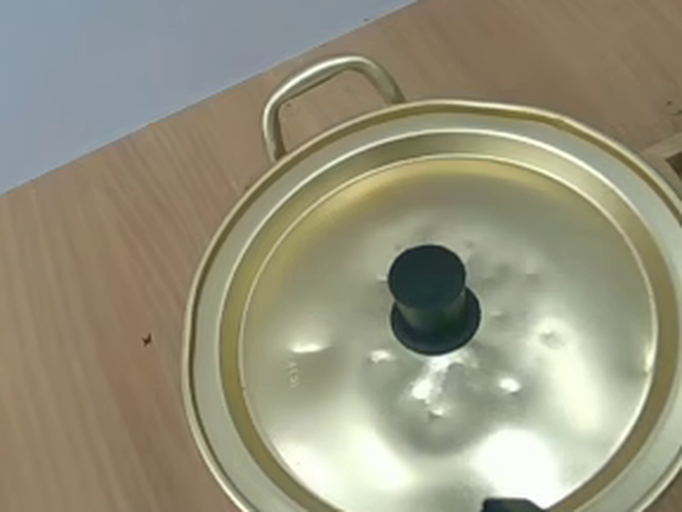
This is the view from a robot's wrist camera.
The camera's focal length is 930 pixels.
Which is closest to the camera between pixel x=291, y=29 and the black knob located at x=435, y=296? The black knob located at x=435, y=296
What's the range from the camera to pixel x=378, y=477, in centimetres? 27.5 cm
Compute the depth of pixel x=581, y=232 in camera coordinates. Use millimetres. 302 mm
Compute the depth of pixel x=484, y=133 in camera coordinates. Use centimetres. 32.4 cm
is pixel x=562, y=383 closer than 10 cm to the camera No
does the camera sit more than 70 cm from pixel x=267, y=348 No
